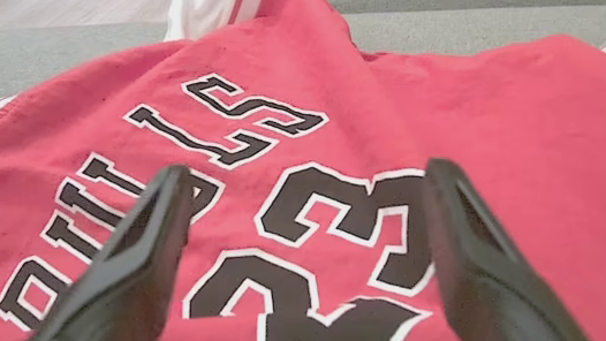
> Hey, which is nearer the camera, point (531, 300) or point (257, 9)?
Point (531, 300) and point (257, 9) differ in depth, and the closer of them is point (531, 300).
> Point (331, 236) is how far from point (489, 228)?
The real-world distance between point (489, 228) and point (331, 236) is approximately 4.9 in.
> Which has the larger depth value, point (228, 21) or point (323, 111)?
Checking point (228, 21) against point (323, 111), the farther from the camera turns out to be point (228, 21).
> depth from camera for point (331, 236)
Point (331, 236) sits 8.4 in from the camera.
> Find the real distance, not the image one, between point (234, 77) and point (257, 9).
Measured point to point, point (234, 77) and point (257, 9) are 2.4 in apart.
